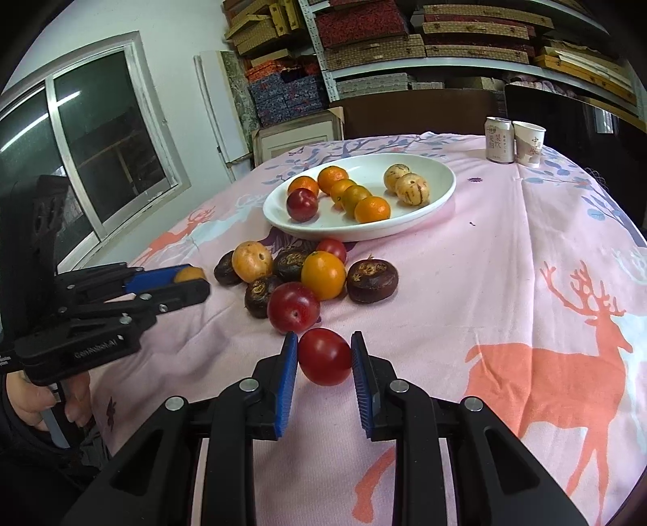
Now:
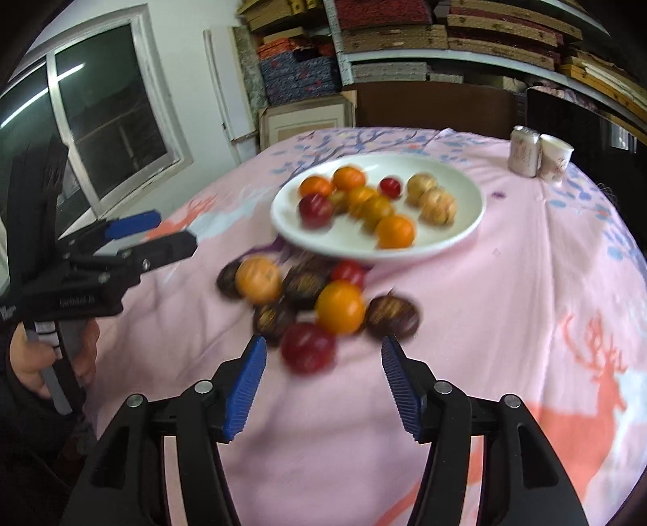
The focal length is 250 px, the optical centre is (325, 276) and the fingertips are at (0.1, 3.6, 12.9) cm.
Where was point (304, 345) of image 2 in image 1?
[288, 301]
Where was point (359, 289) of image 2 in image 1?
[342, 261]
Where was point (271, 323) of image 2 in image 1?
[261, 293]
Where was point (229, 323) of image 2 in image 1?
[226, 304]
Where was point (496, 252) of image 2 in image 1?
[472, 223]
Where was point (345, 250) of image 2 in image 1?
[328, 229]
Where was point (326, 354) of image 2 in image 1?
[310, 310]
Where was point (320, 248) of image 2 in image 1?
[305, 230]
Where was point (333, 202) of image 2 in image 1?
[318, 196]
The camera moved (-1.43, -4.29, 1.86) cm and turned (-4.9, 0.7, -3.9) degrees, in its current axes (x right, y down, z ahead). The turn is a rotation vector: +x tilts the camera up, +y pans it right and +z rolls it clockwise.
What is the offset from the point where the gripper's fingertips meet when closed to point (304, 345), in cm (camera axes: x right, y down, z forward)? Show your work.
Same point in image 1: (288, 301)
Lens distortion: small
With the camera's turn undone = (288, 301) rotated by (4.9, -0.7, 3.9) degrees = (284, 277)
Shift in y = 277 − 345 = -68 px
Pixels from centre = 277 − 276 = 1 px
Depth = (focal length × move down − pixels from centre × move ahead) / shift = (250 × (-4.29) − 1 × 1.86) / (-68) = (-1072.5 − 1.86) / (-68) = -1074.36 / (-68) = 15.8 cm
Right of the camera ≈ -1.3 cm
Down from the camera ≈ 4.5 cm
From the fingertips = (right, down, depth) − fingertips = (-1.3, 4.5, 15.8) − (0.1, 3.6, 12.9) = (-1.4, 0.9, 2.9) cm
Between the fingers? no
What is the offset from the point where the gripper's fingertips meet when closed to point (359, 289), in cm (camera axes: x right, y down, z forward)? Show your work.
Same point in image 1: (342, 261)
Lens distortion: small
With the camera's turn undone = (342, 261) rotated by (4.9, -0.7, 3.9) degrees = (341, 241)
Shift in y = 241 − 289 = -48 px
Pixels from centre = 241 − 276 = -35 px
Depth = (focal length × move down − pixels from centre × move ahead) / shift = (250 × (-4.29) − (-35) × 1.86) / (-48) = (-1072.5 − (-65.1)) / (-48) = -1007.4 / (-48) = 21.0 cm
Right of the camera = (x − centre x) × depth / focal length = (359 − 325) × 21.0 / 250 = 2.9 cm
Down from the camera = (y − centre y) × depth / focal length = (289 − 276) × 21.0 / 250 = 1.1 cm
From the fingertips = (right, down, depth) − fingertips = (2.9, 1.1, 21.0) − (0.1, 3.6, 12.9) = (2.8, -2.5, 8.1) cm
Between the fingers? no
